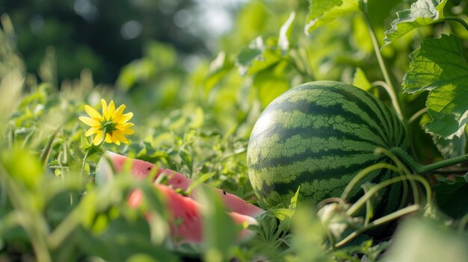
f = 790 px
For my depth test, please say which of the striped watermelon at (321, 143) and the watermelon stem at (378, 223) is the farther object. The striped watermelon
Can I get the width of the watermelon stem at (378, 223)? 0.7 centimeters
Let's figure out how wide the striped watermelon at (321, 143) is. 23.7 centimeters
